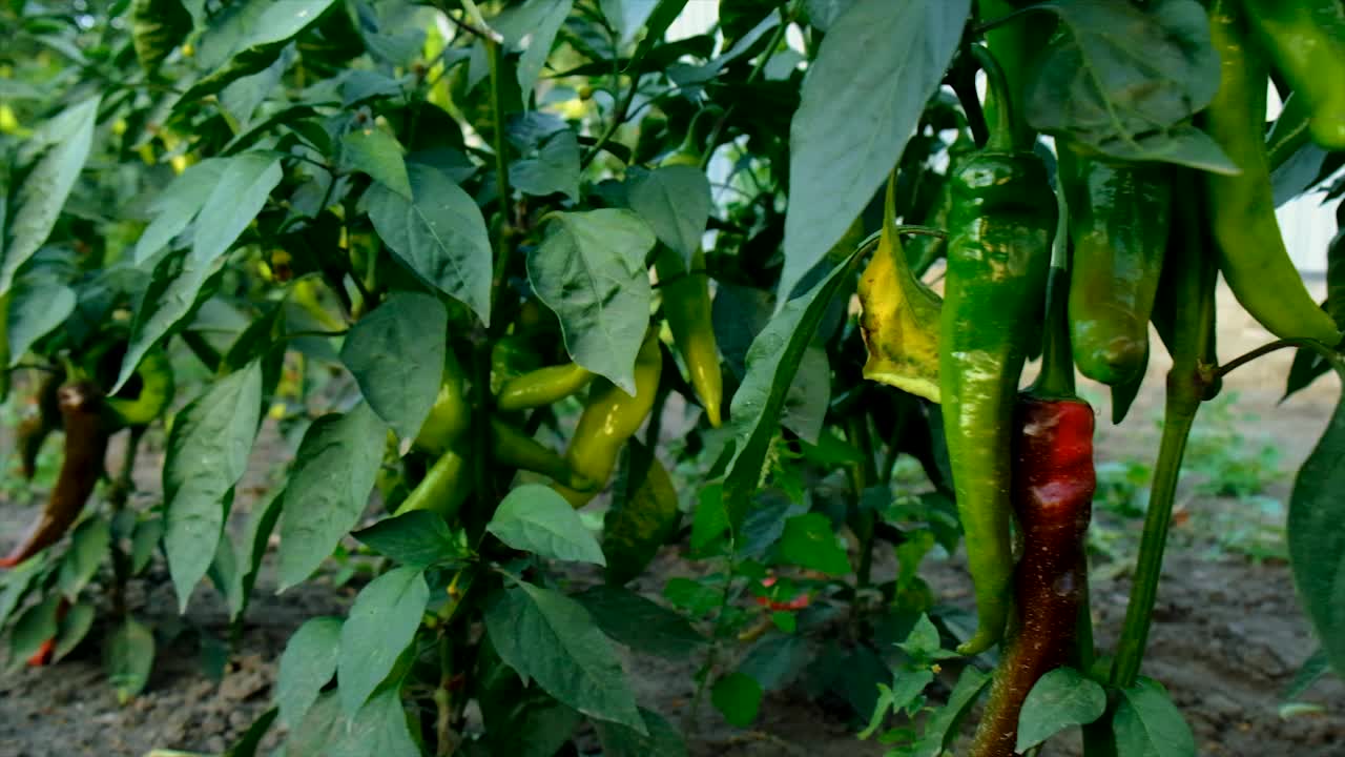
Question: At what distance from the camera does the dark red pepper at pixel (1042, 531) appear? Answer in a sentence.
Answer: It's about 0.582 meters away.

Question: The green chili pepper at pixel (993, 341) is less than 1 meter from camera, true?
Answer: yes

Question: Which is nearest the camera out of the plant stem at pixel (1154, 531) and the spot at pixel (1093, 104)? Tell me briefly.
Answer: The spot at pixel (1093, 104), it seems.

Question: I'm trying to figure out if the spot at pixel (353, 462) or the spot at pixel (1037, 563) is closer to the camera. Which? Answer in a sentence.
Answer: That would be the spot at pixel (1037, 563).

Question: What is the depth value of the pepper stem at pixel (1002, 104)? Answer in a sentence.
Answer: The camera is 0.564 meters from the pepper stem at pixel (1002, 104).

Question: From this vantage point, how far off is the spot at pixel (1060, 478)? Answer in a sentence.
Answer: I'd say 0.574 meters.

